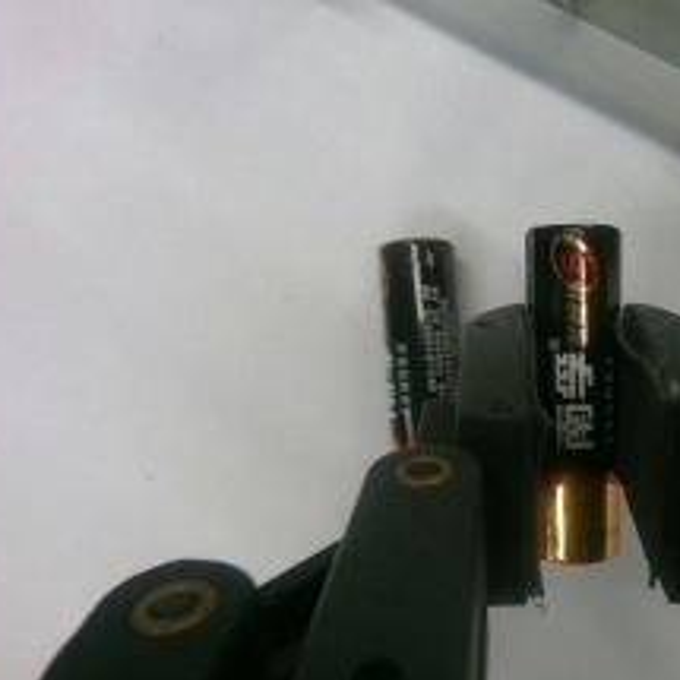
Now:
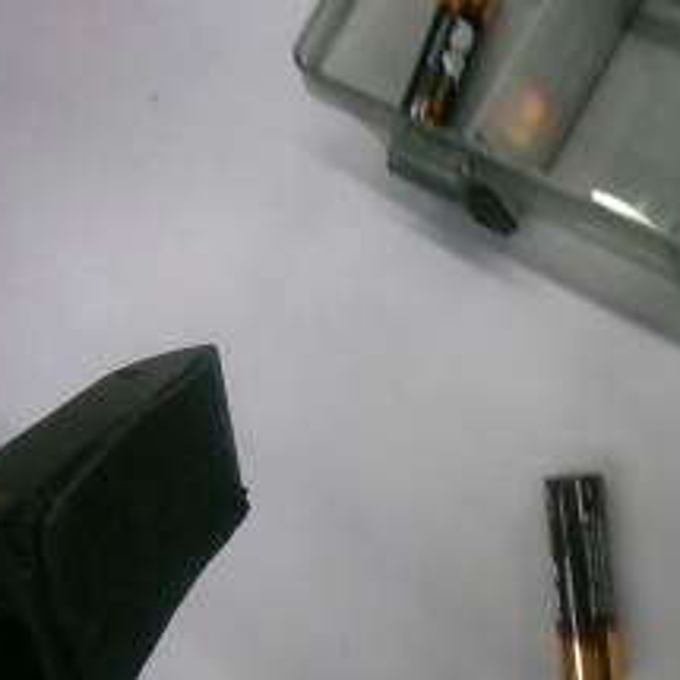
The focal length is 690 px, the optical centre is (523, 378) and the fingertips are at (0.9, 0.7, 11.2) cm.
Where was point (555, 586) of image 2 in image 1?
[388, 380]
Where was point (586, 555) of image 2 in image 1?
[425, 338]
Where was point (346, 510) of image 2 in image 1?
[144, 302]
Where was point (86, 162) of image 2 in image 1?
out of view
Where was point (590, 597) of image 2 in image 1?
[429, 389]
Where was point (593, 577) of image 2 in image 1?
[433, 365]
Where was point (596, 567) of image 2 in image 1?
[437, 354]
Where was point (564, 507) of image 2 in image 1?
[399, 280]
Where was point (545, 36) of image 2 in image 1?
out of view
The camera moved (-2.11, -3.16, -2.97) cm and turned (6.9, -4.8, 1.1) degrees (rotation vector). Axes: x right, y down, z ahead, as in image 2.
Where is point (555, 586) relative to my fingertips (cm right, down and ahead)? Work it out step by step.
Match in image 1: (388, 380)
Lens distortion: small
Corrected for the turn = (388, 380) rotated by (-6.9, 4.8, -1.1) degrees = (447, 465)
Parallax in y = 465 - 586 = -121 px
Pixels from centre = 465 - 378 = 87 px
Depth = (focal length × move down - pixels from centre × move ahead) / parallax = (690 × (-3.16) - 87 × (-2.97)) / (-121) = (-2180.4 - (-258.39)) / (-121) = -1922.01 / (-121) = 15.9 cm
Right of the camera = (x - centre x) × depth / focal length = (555 - 523) × 15.9 / 690 = 0.7 cm
Down from the camera = (y - centre y) × depth / focal length = (586 - 378) × 15.9 / 690 = 4.8 cm
From the fingertips = (right, down, depth) - fingertips = (0.7, 4.8, 15.9) - (0.9, 0.7, 11.2) = (-0.2, 4.1, 4.7) cm
Between the fingers? no
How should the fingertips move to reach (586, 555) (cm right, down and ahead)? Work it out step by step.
Match in image 1: (425, 338)
Lens distortion: small
Corrected for the turn = (425, 338) rotated by (-6.9, 4.8, -1.1) degrees = (484, 423)
Parallax in y = 423 - 555 = -132 px
Pixels from centre = 423 - 378 = 45 px
Depth = (focal length × move down - pixels from centre × move ahead) / parallax = (690 × (-3.16) - 45 × (-2.97)) / (-132) = (-2180.4 - (-133.65)) / (-132) = -2046.75 / (-132) = 15.5 cm
Right of the camera = (x - centre x) × depth / focal length = (586 - 523) × 15.5 / 690 = 1.4 cm
Down from the camera = (y - centre y) × depth / focal length = (555 - 378) × 15.5 / 690 = 4.0 cm
From the fingertips = (right, down, depth) - fingertips = (1.4, 4.0, 15.5) - (0.9, 0.7, 11.2) = (0.5, 3.3, 4.3) cm
Between the fingers? no
